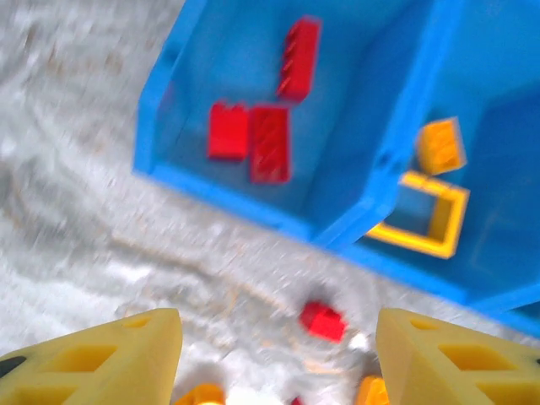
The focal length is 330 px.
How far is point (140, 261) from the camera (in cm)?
28.1
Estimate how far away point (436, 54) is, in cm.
21.8
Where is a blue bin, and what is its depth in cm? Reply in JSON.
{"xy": [355, 126], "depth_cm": 26.3}
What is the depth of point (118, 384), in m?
0.06
